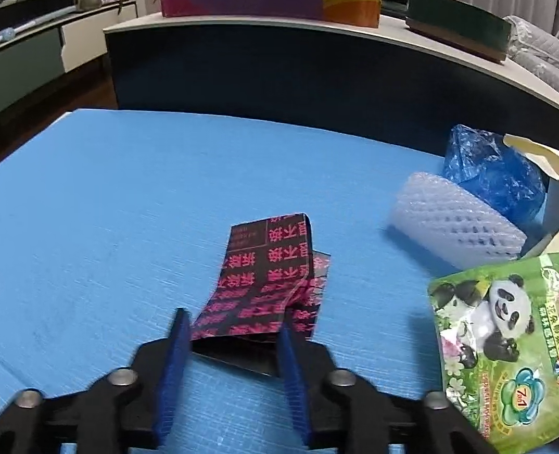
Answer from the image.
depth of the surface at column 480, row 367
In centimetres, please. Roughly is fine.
It's roughly 11 cm from the lens.
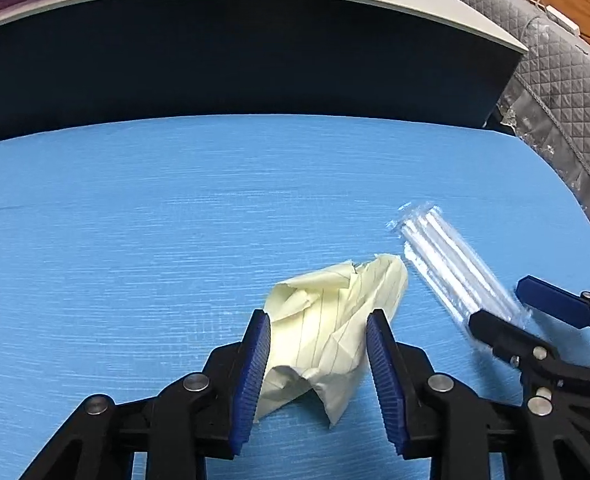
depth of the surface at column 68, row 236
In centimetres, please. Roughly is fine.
It's roughly 16 cm from the lens.
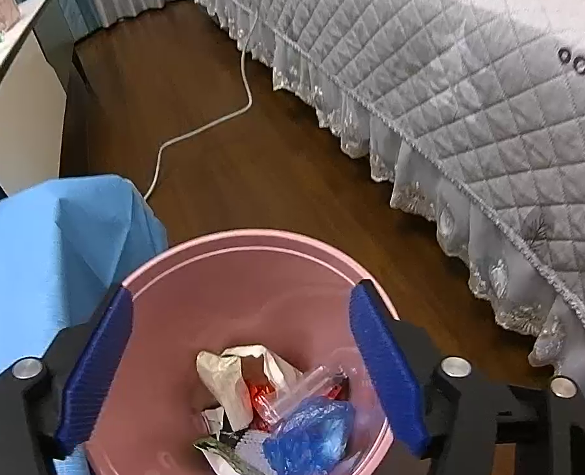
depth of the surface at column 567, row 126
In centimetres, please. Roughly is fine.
It's roughly 27 cm from the lens.
